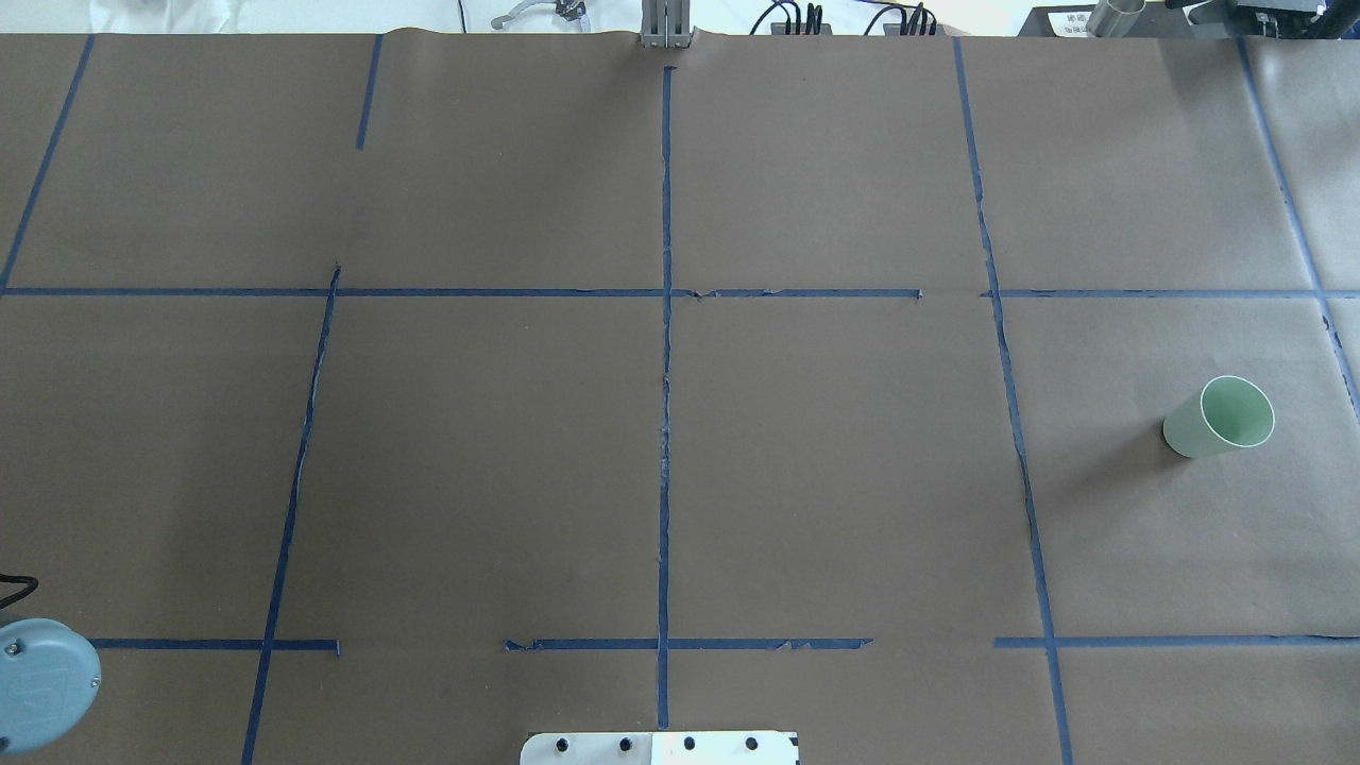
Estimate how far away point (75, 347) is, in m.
0.86
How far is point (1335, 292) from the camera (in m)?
0.90
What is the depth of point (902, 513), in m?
0.81
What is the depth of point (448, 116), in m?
0.99
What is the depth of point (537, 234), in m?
0.93
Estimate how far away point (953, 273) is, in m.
0.91
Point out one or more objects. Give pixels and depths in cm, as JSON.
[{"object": "metal cup", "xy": [1105, 19], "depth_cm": 107.9}, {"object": "aluminium frame post", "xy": [665, 22], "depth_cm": 99.1}]
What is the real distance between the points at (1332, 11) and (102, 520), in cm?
178.1
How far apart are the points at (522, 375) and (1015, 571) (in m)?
0.58
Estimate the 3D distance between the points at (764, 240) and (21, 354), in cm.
88.0
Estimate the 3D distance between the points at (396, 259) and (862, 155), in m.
0.61
